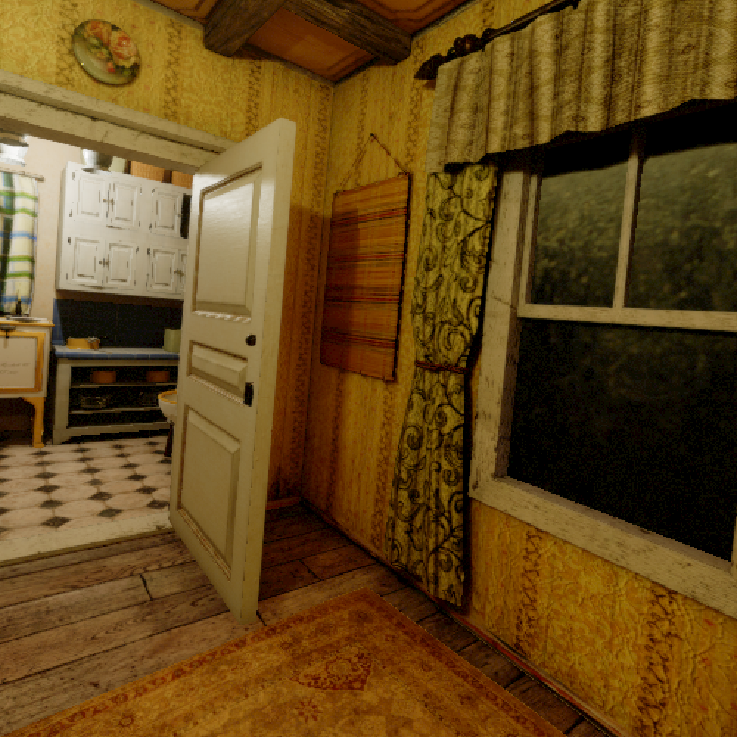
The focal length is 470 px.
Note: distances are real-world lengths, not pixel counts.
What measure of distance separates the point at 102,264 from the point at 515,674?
436 cm

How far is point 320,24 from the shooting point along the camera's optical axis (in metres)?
2.26

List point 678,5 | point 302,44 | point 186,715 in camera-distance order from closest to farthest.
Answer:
point 678,5
point 186,715
point 302,44

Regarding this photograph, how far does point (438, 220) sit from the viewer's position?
215 centimetres

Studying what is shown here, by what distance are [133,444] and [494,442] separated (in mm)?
3588

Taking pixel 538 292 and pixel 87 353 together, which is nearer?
pixel 538 292

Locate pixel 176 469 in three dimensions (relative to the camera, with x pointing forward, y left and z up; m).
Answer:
(2.84, 1.13, -0.58)

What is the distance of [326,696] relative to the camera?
5.78ft

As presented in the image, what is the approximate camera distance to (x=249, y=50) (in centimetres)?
271

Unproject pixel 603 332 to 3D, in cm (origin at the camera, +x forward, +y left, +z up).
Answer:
(177, -89, 14)

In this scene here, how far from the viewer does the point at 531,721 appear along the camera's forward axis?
1.73m

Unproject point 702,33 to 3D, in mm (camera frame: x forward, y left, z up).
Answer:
(1248, -945, 950)

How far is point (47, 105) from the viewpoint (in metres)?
2.17

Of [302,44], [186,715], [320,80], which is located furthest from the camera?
[320,80]

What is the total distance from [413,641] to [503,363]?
1231 mm

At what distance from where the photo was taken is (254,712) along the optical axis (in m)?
1.67

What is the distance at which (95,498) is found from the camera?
3.22 meters

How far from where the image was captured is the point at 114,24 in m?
2.26

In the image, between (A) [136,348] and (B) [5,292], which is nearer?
(B) [5,292]

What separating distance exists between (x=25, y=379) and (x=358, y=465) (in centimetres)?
304

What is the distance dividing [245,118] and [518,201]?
1798mm

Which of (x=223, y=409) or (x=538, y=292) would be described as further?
(x=223, y=409)

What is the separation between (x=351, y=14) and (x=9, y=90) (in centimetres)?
164
